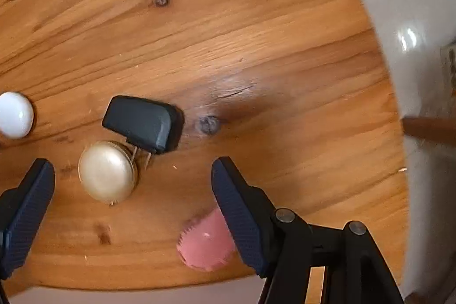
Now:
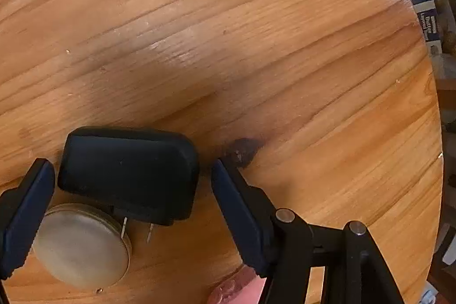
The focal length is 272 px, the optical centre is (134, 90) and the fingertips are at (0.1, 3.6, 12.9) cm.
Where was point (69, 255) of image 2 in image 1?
[99, 174]
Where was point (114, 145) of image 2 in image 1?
[134, 106]
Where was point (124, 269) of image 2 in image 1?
[130, 188]
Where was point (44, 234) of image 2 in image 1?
[86, 159]
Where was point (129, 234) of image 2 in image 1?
[136, 162]
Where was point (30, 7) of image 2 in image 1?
[101, 26]
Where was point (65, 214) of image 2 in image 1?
[101, 146]
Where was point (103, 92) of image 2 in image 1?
[136, 78]
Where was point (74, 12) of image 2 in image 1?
[126, 32]
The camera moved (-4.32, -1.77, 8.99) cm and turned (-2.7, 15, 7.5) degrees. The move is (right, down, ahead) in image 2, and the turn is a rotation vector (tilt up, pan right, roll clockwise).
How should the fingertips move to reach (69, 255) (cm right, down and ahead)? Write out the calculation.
Match in image 1: (99, 174)
Lens distortion: too large to triangulate
Estimated depth ≈ 11.6 cm
Right of the camera ≈ -3.3 cm
Down from the camera ≈ 8.3 cm
From the fingertips = (right, down, depth) - fingertips = (-3.3, 8.3, 11.6) - (0.1, 3.6, 12.9) = (-3.4, 4.7, -1.3) cm
Would closing now pinch that exact spot? no
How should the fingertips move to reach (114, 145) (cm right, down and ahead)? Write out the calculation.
Match in image 1: (134, 106)
Lens distortion: small
Without the rotation = (134, 106) rotated by (2.7, -15, -7.5) degrees = (63, 98)
Shift in x = 63 - 114 = -51 px
Pixels from centre = 63 - 134 = -71 px
Depth = (focal length × move right - pixels from centre × move ahead) / shift = (272 × (-4.32) - (-71) × 8.99) / (-51) = (-1175.04 - (-638.29)) / (-51) = -536.75 / (-51) = 10.5 cm
Right of the camera = (x - centre x) × depth / focal length = (114 - 134) × 10.5 / 272 = -0.8 cm
Down from the camera = (y - centre y) × depth / focal length = (145 - 90) × 10.5 / 272 = 2.1 cm
From the fingertips = (right, down, depth) - fingertips = (-0.8, 2.1, 10.5) - (0.1, 3.6, 12.9) = (-0.9, -1.5, -2.4) cm
Would closing now pinch that exact spot? no
